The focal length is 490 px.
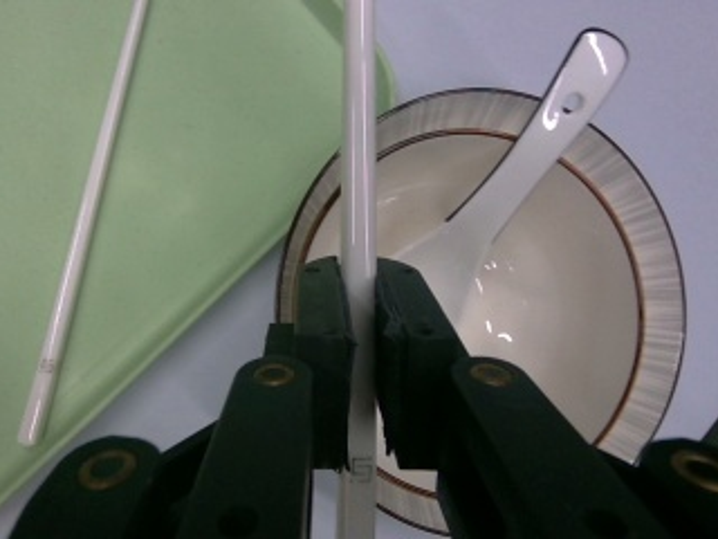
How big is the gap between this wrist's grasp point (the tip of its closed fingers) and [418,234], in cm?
7.1

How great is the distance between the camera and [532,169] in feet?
0.516

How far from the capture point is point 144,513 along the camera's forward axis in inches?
2.01

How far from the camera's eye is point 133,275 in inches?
7.45

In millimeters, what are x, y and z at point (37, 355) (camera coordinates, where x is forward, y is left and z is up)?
(178, 125, -34)

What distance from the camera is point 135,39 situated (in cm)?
19.2

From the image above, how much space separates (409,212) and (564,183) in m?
0.051

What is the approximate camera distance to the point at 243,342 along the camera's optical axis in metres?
0.202

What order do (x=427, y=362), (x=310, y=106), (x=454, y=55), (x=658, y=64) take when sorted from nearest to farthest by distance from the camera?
(x=427, y=362)
(x=310, y=106)
(x=454, y=55)
(x=658, y=64)

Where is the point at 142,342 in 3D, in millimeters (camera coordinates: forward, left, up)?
(189, 87, -29)

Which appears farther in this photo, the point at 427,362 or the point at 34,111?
the point at 34,111

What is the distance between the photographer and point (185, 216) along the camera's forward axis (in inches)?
7.69

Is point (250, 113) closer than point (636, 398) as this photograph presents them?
Yes

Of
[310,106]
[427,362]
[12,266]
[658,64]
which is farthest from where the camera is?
[658,64]

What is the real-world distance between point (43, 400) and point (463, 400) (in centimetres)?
17.6

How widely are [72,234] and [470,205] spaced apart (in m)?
0.151

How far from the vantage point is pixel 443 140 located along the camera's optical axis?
15.2 centimetres

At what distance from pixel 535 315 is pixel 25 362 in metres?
0.202

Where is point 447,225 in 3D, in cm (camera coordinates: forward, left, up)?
(17.1, -3.0, 1.5)

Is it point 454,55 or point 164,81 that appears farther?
point 454,55

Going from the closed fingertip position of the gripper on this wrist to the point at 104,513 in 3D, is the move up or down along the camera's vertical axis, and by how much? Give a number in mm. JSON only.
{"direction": "down", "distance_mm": 19}

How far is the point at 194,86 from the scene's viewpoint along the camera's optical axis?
0.651 feet

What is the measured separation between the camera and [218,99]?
20.1cm

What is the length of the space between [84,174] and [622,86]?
0.855 ft

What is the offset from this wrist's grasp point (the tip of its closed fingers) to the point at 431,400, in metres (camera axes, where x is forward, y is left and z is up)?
(-0.034, -0.013, -0.014)

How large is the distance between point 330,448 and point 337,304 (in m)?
0.024

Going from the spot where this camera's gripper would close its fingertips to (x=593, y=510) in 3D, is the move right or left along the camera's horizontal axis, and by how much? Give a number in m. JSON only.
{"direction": "right", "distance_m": 0.025}
